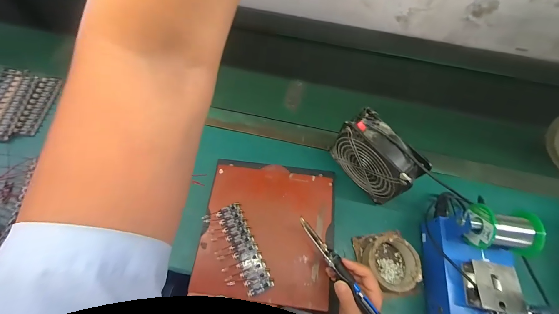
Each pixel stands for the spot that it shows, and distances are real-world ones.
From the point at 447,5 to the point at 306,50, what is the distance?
0.399 metres

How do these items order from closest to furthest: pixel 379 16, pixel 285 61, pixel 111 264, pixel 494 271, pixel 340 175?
pixel 111 264, pixel 494 271, pixel 340 175, pixel 285 61, pixel 379 16

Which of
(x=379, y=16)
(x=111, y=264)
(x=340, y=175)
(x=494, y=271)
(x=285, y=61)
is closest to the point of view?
(x=111, y=264)

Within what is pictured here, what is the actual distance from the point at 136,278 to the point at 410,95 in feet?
2.803

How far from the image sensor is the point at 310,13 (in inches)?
30.00

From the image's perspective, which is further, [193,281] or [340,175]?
[340,175]

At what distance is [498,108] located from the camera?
62.3 cm

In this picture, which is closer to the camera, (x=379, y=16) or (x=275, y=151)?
(x=275, y=151)

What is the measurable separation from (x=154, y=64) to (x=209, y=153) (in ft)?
1.355

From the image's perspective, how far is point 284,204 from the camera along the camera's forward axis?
48.1 cm

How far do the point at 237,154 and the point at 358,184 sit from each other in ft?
0.870

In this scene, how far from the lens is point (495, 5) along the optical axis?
2.159 feet

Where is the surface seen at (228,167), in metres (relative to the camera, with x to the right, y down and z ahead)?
(-0.104, 0.021, 0.516)

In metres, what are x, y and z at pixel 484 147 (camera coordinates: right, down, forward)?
(0.526, -0.024, 0.653)

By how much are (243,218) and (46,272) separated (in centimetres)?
35.4

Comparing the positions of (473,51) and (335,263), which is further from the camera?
(473,51)

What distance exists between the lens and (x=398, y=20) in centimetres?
74.8

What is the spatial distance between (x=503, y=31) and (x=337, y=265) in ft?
2.608

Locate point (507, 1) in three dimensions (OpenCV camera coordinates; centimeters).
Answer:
(58.1, -39.5, 64.6)

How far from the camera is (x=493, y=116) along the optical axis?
2.081 feet

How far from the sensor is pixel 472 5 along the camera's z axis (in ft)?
2.208

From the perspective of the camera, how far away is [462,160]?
599 mm

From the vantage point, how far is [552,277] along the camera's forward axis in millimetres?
454
